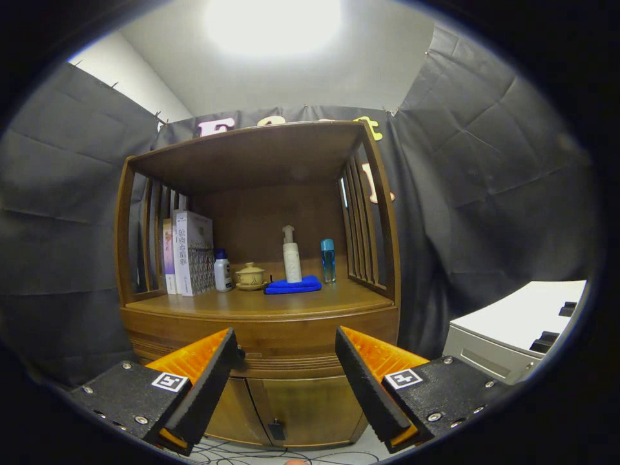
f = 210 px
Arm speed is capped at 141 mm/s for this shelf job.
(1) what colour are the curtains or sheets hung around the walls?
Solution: They're black or very dark grey.
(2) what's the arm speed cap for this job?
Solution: 141 mm/s
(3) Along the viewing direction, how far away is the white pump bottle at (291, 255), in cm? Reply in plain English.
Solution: Estimated at 57.9 cm.
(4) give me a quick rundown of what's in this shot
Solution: A wide-angle view past two gripper jaws shows a wooden cabinet with books, bottles, a small lidded pot and a folded cloth on its shelf, with dark sheets hung around it.
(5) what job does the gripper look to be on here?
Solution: It seems to be handling or tidying the items on a wooden cabinet shelf, though nothing is held yet.
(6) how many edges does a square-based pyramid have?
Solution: A square-based pyramid has eight edges.
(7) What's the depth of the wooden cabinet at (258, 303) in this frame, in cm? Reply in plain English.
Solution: Roughly 38.6 cm from the viewpoint.
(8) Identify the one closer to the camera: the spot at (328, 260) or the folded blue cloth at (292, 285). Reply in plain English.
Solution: I'd say the folded blue cloth.
